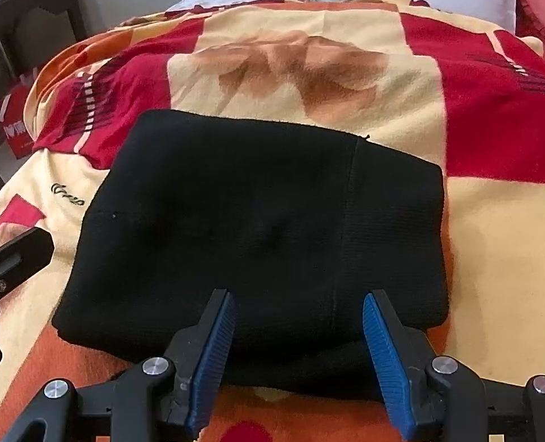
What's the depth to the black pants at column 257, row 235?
Depth: 6.9 in.
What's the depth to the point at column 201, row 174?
Depth: 7.3 in.
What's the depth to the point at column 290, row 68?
Depth: 10.7 in.
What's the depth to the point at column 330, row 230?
Depth: 6.8 in.
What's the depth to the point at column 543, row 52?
Depth: 13.3 in.
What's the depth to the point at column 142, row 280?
Depth: 6.6 in.
